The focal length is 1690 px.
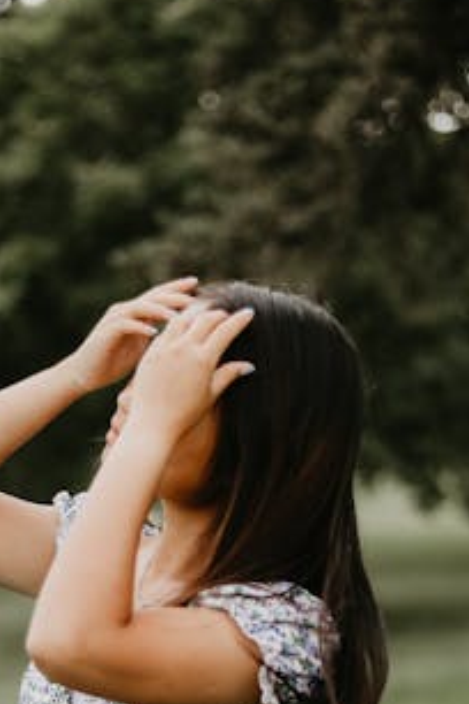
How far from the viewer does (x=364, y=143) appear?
13.0 meters

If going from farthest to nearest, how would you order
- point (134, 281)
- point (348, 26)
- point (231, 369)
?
point (134, 281)
point (348, 26)
point (231, 369)

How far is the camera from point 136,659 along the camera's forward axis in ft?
7.39

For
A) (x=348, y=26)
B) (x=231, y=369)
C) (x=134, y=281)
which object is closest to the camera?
(x=231, y=369)

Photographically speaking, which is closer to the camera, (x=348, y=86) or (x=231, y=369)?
(x=231, y=369)

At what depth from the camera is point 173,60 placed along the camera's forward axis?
18749mm

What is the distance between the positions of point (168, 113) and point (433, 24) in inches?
272

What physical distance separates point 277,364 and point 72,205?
16.0 m

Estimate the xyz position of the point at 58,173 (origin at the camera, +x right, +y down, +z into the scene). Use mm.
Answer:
(-1889, -1896, 18355)

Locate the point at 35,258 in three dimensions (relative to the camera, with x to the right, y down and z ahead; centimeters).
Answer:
(-207, -96, 1770)

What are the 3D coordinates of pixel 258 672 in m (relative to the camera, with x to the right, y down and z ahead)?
(0.03, 0.45, 2.36)

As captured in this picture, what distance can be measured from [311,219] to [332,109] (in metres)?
1.06

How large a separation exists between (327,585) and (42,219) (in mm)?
16066

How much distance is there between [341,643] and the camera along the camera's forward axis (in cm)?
248

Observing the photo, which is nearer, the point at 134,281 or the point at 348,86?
the point at 348,86

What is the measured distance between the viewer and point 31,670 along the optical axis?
100 inches

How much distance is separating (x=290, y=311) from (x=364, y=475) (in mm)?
16955

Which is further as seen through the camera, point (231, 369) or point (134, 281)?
point (134, 281)

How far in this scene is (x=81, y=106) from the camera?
18.4 m

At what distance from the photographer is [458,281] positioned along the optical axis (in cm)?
1785

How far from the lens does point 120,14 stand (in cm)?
1858

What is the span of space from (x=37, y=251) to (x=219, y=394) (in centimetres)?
1544

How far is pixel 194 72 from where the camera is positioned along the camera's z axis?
53.9ft
